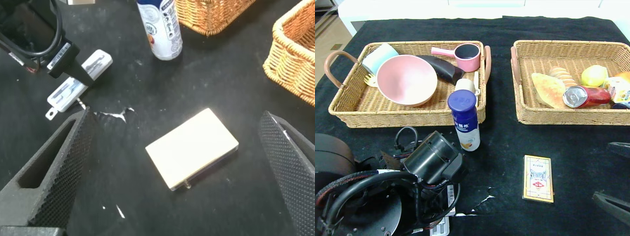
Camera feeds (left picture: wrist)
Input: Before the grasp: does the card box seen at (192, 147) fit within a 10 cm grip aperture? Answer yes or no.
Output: yes
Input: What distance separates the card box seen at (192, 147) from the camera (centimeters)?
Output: 27.7
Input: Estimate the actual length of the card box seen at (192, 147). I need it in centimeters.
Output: 9.6
